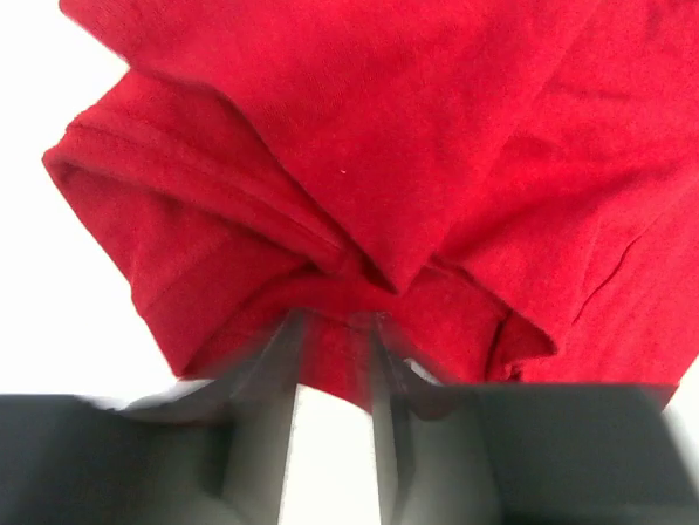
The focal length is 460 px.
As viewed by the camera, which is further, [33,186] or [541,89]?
[541,89]

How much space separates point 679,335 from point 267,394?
0.717 feet

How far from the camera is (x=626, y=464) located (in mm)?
31

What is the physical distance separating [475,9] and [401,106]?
3.6 cm

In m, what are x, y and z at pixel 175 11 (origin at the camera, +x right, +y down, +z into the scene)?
(-0.048, -0.069, 0.125)

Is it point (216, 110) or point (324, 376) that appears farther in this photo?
point (324, 376)

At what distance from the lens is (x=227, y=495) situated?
0.211 ft

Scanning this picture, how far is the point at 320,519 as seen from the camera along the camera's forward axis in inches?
7.08

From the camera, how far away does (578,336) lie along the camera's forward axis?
19.1 centimetres

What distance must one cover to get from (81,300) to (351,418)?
0.336ft

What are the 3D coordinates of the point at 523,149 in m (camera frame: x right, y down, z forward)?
(0.063, -0.041, 0.164)

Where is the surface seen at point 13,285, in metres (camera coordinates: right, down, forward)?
(-0.098, 0.007, 0.131)

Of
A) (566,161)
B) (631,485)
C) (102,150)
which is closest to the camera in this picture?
(631,485)

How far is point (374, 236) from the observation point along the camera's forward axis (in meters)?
0.141

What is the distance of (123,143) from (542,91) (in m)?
0.137

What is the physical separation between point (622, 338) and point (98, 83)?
0.736 feet

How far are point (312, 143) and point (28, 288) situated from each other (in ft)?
0.307

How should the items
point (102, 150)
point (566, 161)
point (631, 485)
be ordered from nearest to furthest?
1. point (631, 485)
2. point (102, 150)
3. point (566, 161)

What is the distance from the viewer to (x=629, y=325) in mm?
204

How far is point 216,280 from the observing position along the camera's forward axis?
13.8cm

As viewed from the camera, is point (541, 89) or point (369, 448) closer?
point (541, 89)

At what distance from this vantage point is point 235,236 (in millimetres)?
138

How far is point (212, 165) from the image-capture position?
133 millimetres
